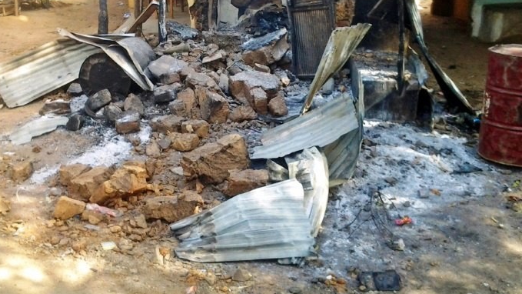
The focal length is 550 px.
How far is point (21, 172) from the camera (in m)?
4.527
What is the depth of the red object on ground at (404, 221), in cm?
398.2
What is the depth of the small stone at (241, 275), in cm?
332.8
